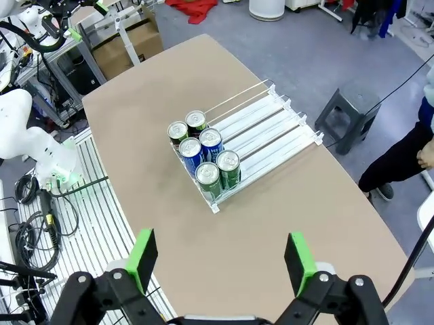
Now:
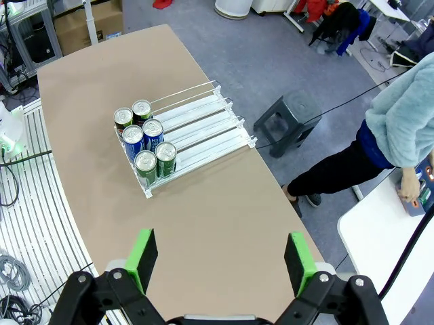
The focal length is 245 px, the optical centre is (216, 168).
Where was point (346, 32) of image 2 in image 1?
[383, 12]
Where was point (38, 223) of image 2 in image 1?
[102, 250]
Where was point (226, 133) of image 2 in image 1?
[290, 132]
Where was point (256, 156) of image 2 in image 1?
[325, 152]
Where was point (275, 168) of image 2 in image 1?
[344, 166]
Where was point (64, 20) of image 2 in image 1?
[102, 50]
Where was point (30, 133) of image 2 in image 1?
[84, 162]
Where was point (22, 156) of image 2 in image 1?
[79, 185]
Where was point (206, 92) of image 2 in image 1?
[260, 93]
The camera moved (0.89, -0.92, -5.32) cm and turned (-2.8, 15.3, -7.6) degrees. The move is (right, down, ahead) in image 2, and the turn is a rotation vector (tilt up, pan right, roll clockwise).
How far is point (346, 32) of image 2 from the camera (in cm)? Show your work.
Same point in image 1: (383, 12)
Lens distortion: too large to triangulate
Estimated depth ≈ 211.2 cm
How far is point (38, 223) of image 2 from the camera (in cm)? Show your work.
Same point in image 1: (102, 250)
Lens distortion: too large to triangulate
Estimated depth ≈ 67.0 cm
